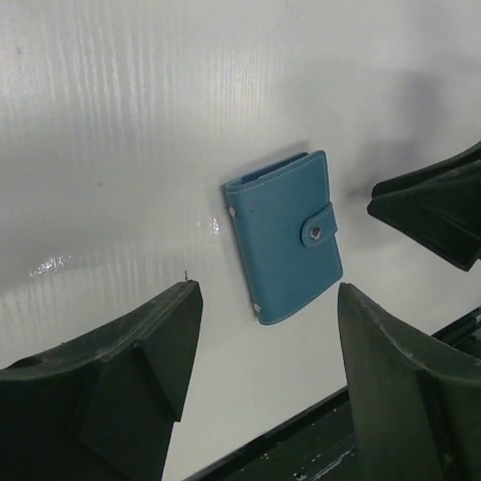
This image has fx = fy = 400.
<question>How far ahead of the fingertips, along the approach axis, is the card holder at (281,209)? Give it in millimeters. Digits only.</question>
<answer>95</answer>
<question>How far do the fingertips need to slide left or right to match up with the card holder? Give it in millimeters.</question>
<answer>5 right</answer>
